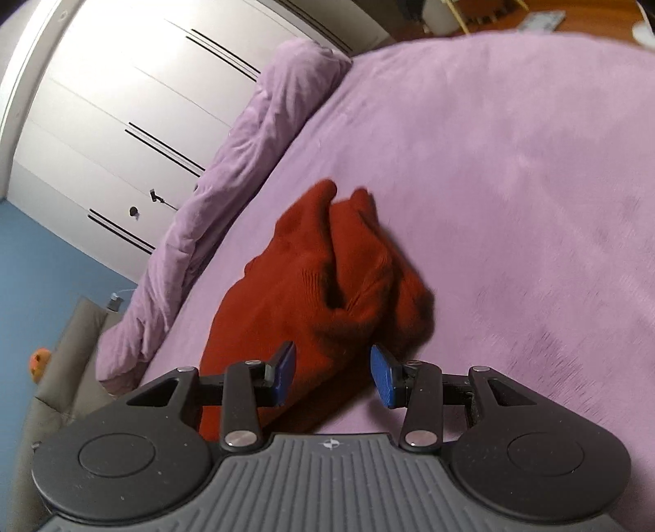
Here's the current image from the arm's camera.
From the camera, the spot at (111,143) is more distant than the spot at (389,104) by 1287 mm.
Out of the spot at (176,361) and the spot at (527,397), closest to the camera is the spot at (527,397).
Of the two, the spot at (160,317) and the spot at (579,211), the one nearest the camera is the spot at (579,211).
